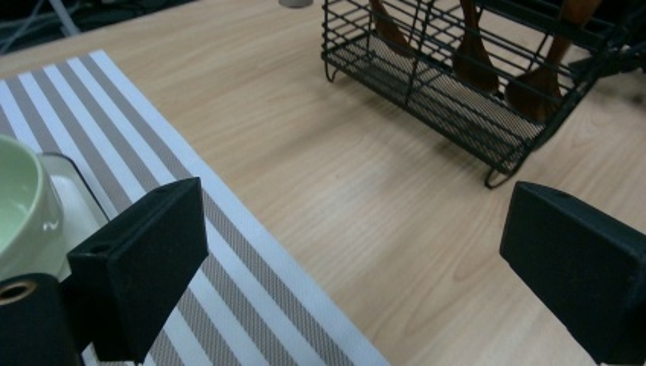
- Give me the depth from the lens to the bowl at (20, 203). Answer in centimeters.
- 20.5 centimeters
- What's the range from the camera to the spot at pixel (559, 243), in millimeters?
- 73 millimeters
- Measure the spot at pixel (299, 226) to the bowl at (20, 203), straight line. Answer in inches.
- 6.9 inches
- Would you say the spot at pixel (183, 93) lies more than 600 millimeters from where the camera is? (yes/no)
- no
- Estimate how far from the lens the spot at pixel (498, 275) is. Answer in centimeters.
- 21.3 centimeters
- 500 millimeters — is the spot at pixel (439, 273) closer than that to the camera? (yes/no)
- yes
